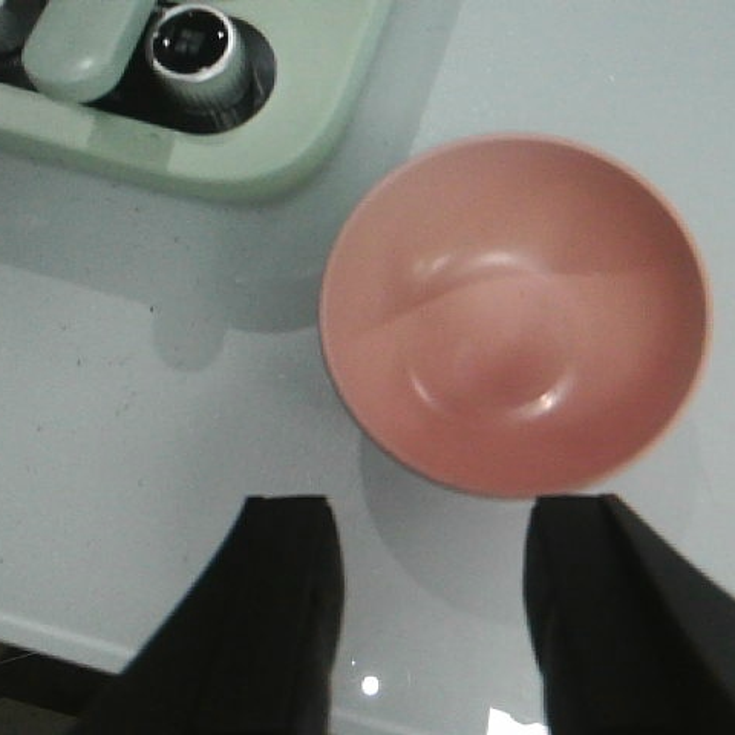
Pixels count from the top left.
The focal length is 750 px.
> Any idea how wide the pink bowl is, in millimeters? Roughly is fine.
130 mm.
